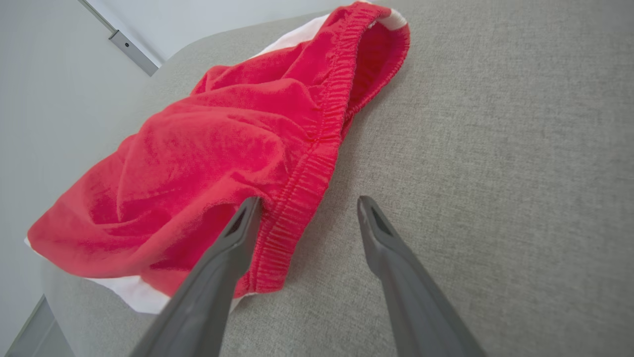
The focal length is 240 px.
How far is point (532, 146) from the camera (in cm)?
11.0
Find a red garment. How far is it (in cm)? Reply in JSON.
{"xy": [207, 159], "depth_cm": 13.4}
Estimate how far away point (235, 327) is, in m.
0.129
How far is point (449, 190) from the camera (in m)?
0.116
